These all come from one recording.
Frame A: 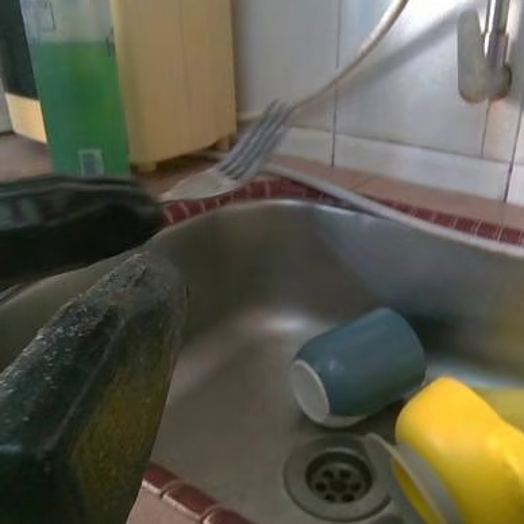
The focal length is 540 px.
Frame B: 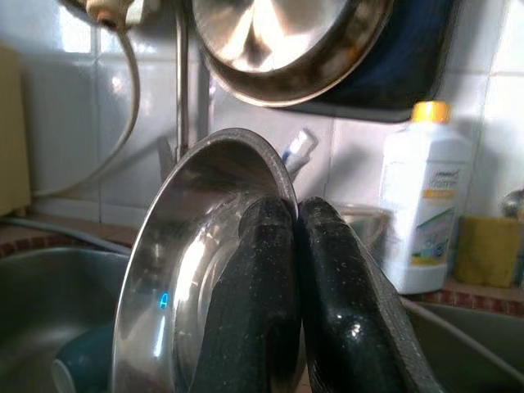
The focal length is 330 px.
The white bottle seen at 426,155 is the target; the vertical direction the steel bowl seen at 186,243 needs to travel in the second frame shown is up.
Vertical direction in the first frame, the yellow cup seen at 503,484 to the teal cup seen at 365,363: up.
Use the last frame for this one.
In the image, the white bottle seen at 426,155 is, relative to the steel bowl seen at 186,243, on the right.
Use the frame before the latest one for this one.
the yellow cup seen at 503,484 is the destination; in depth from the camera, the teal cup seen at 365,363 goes closer
